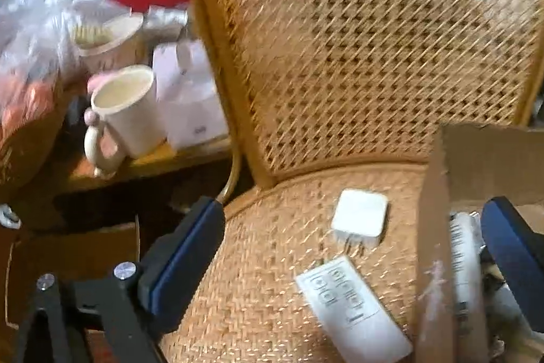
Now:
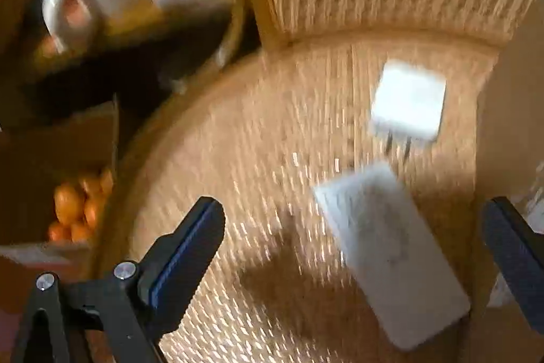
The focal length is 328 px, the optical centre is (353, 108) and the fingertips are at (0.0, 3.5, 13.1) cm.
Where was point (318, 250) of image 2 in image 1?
[301, 318]
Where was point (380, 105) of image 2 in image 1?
[338, 217]
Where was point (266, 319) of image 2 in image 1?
out of view
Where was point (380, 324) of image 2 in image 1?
out of view
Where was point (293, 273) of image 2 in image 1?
[284, 333]
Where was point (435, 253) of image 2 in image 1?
[383, 315]
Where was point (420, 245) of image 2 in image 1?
[372, 310]
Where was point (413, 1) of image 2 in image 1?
[367, 136]
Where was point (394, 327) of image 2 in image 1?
out of view
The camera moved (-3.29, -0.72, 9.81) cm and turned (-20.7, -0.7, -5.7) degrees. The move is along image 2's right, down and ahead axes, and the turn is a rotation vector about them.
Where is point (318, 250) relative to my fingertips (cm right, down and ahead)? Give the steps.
Match in image 1: (301, 318)
Lens distortion: too large to triangulate
Depth ≈ 18.2 cm
Right of the camera ≈ -2.1 cm
Down from the camera ≈ 8.5 cm
Offset = (right, down, depth) - fingertips = (-2.1, 8.5, 18.2) - (0.0, 3.5, 13.1) = (-2.1, 5.0, 5.1) cm
Between the fingers? no
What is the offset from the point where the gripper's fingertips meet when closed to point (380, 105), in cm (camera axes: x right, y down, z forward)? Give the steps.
Match in image 1: (338, 217)
Lens distortion: small
Corrected for the turn = (338, 217) rotated by (20.7, 0.7, 5.7) degrees = (338, 93)
Disparity in x = 338 - 380 = -42 px
Pixels from centre = 338 - 353 = -15 px
Depth = (focal length * move right - pixels from centre * move ahead) / disparity = (328 * (-3.29) - (-15) * 9.81) / (-42) = (-1079.12 - (-147.15)) / (-42) = -931.97 / (-42) = 22.2 cm
Right of the camera = (x - centre x) * depth / focal length = (380 - 353) * 22.2 / 328 = 1.8 cm
Down from the camera = (y - centre y) * depth / focal length = (105 - 108) * 22.2 / 328 = -0.2 cm
Offset = (right, down, depth) - fingertips = (1.8, -0.2, 22.2) - (0.0, 3.5, 13.1) = (1.8, -3.7, 9.1) cm
Between the fingers? no
